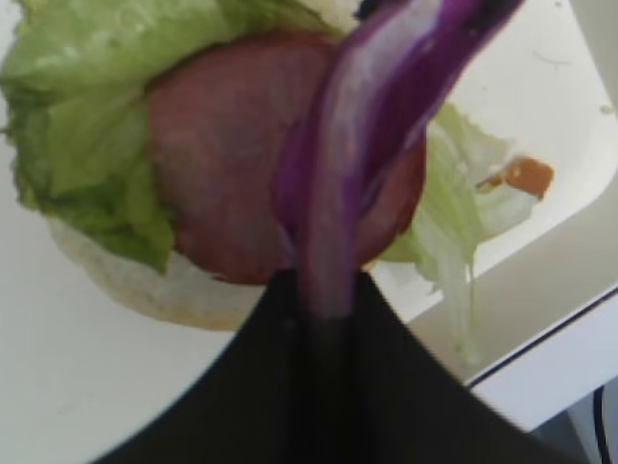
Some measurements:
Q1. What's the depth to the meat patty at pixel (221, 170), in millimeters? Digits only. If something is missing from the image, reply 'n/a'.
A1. 142

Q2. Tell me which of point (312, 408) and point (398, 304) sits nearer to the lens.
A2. point (312, 408)

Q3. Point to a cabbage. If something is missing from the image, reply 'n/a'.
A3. (371, 103)

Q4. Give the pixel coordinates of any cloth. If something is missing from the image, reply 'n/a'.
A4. n/a

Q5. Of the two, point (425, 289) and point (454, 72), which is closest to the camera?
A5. point (454, 72)

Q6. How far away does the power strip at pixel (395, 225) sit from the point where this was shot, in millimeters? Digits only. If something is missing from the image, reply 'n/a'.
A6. n/a

